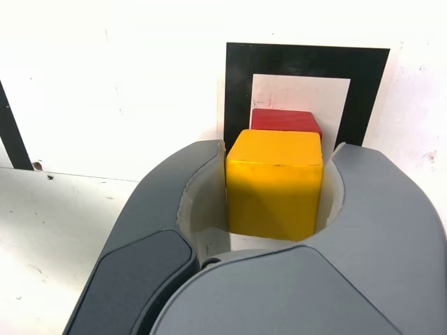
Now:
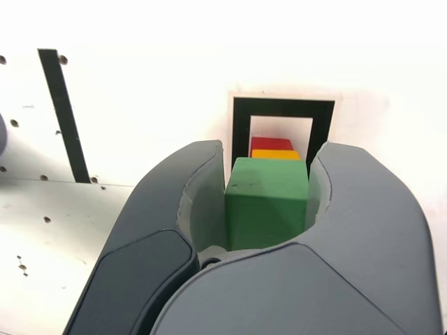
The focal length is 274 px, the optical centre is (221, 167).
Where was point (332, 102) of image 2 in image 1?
[386, 51]
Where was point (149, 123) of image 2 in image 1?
[103, 84]
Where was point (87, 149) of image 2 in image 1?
[23, 123]
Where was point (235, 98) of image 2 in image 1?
[229, 45]
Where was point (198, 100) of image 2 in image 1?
[172, 49]
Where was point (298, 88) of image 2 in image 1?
[331, 27]
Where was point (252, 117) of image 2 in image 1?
[255, 77]
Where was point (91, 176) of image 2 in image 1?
[33, 161]
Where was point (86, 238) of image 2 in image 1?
[38, 241]
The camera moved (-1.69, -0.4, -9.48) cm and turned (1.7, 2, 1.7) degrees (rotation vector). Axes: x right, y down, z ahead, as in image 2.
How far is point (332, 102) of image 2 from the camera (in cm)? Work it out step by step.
Same point in image 1: (386, 51)
Lens distortion: small
With the camera's turn undone = (386, 51) rotated by (-1.7, -2, -1.7) degrees = (368, 58)
Parallax in y = 58 - 102 = -44 px
Pixels from centre = 58 - 167 = -109 px
Depth = (focal length · move down - pixels from centre · move ahead) / parallax = (274 · (-0.4) - (-109) · (-9.48)) / (-44) = (-109.6 - 1033.32) / (-44) = -1142.92 / (-44) = 26.0 cm
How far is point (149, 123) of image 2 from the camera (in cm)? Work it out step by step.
Same point in image 1: (103, 84)
Lens distortion: small
With the camera's turn undone = (103, 84) rotated by (-1.7, -2, -1.7) degrees = (90, 95)
Parallax in x = 90 - 149 = -59 px
Pixels from centre = 90 - 221 = -131 px
Depth = (focal length · move right - pixels from centre · move ahead) / parallax = (274 · (-1.69) - (-131) · (-9.48)) / (-59) = (-463.06 - 1241.88) / (-59) = -1704.94 / (-59) = 28.9 cm
